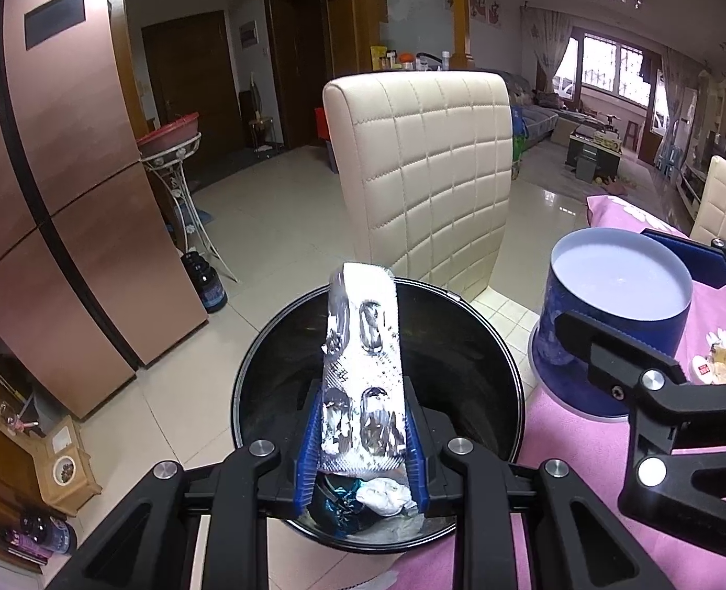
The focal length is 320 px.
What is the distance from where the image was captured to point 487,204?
1.812 feet

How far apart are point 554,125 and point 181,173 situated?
175.32 inches

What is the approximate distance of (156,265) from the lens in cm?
103.8

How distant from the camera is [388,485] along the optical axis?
0.31 metres

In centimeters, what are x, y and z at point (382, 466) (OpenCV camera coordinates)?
(0.6, 5.0, 8.5)

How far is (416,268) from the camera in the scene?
0.49 metres

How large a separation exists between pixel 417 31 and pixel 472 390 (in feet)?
8.71

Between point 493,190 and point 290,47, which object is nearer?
point 493,190

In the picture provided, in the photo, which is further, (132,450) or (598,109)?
(598,109)

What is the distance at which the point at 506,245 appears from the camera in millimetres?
1666

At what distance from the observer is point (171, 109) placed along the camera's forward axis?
2.69m

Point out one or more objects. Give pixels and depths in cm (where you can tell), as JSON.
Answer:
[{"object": "brown fridge", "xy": [46, 212]}, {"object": "cream padded chair", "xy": [428, 180], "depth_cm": 42.5}, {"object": "silver pill blister pack", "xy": [364, 364], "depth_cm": 10.0}, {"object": "small wrapper", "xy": [722, 364]}, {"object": "open black trash bin", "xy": [256, 369], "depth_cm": 24.2}]

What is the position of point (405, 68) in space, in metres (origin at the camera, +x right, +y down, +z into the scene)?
(0.324, -1.702, 1.961)

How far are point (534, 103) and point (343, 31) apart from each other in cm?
364.5

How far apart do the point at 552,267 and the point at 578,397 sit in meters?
0.06

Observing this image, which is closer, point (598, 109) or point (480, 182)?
point (480, 182)

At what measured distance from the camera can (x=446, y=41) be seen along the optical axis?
5.807 feet

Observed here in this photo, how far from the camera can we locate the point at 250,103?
3165 mm
